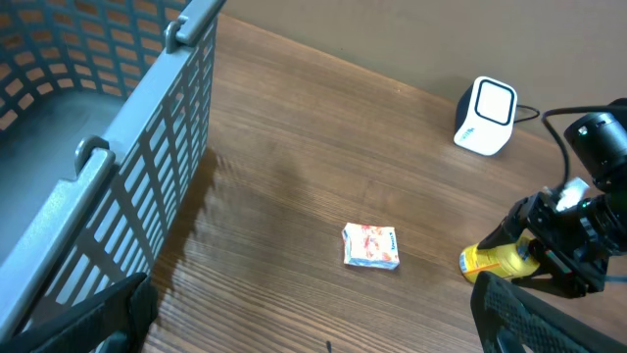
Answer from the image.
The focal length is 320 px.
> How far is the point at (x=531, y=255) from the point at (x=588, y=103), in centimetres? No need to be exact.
44 cm
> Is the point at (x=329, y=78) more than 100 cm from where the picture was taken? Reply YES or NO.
NO
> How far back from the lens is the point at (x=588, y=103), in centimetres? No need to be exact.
62 cm
